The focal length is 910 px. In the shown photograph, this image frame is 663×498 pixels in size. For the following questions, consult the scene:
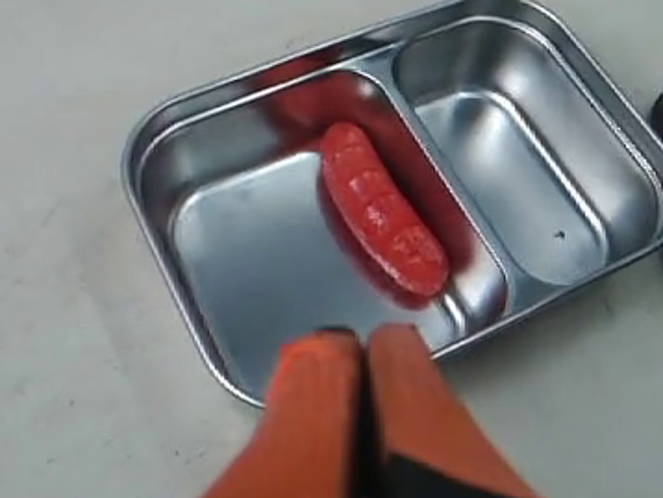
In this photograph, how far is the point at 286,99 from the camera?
417 millimetres

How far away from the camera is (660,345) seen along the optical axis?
1.397 feet

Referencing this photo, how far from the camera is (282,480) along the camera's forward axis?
0.083 meters

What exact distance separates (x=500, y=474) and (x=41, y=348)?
13.60 inches

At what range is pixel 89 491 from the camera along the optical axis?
0.376 metres

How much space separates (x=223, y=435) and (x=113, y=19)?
0.765ft

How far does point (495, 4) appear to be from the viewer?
43.4 centimetres

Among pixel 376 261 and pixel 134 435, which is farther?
pixel 376 261

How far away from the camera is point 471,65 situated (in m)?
0.465

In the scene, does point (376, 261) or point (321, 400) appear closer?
point (321, 400)

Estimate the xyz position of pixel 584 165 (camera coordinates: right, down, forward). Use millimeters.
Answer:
(124, -41, 443)

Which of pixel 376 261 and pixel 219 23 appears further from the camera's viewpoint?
pixel 219 23

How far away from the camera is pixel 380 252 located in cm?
41.5

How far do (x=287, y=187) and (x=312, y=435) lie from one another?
1.176ft

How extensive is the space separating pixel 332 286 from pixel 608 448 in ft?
0.454

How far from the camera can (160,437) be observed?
387mm

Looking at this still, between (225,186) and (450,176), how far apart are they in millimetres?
111

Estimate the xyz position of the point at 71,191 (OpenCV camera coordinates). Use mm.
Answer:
(-123, -28, 435)

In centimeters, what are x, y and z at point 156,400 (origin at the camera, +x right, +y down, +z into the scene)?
(-7.3, 6.3, 39.4)

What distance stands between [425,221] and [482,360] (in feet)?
0.221

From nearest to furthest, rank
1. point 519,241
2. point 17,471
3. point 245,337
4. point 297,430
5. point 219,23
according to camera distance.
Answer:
point 297,430
point 17,471
point 245,337
point 519,241
point 219,23

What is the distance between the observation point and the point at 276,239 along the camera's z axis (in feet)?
1.416

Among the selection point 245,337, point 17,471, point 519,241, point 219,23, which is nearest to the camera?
point 17,471
